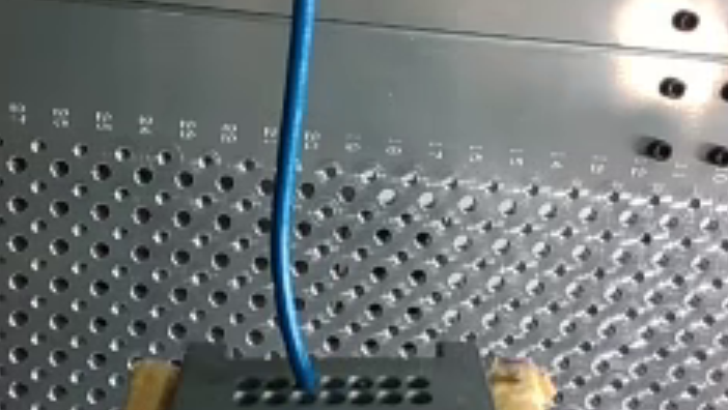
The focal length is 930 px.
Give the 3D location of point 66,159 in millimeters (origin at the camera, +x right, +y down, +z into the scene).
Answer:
(-140, -21, 439)

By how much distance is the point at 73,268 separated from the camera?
452mm

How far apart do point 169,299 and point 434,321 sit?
133 mm

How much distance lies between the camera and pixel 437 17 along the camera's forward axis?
43.5cm

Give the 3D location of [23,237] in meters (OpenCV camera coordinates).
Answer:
(-0.165, 0.016, 0.448)

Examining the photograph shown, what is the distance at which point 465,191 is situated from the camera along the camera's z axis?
45.6 centimetres

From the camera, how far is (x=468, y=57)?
44.0 cm

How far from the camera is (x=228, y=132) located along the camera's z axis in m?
0.441

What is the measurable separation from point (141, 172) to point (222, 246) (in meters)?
0.053

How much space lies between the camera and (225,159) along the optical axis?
0.444 meters

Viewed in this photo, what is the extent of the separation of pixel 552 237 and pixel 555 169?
34 millimetres

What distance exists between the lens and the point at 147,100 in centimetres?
43.5

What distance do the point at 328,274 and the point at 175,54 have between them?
0.128m

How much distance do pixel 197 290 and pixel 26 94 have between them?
122mm

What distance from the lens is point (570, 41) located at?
44.3 cm

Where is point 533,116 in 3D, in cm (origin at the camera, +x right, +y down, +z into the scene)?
(8.0, -4.2, 44.9)

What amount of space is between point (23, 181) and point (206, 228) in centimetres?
8.9

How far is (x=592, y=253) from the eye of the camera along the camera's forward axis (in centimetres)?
46.8
